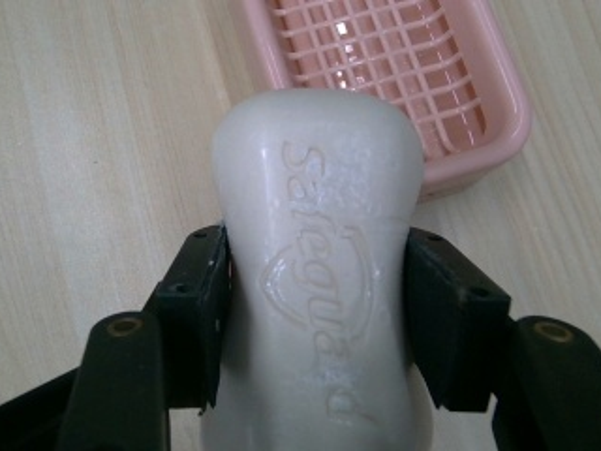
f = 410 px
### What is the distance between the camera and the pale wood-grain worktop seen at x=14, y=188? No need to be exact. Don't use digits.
sixteen centimetres

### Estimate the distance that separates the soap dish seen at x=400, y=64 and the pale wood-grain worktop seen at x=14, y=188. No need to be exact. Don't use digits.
seventeen centimetres

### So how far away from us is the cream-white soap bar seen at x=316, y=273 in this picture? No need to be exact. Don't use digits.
eight centimetres

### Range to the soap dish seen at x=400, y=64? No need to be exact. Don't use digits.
seventeen centimetres

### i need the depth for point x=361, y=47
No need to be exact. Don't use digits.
seventeen centimetres

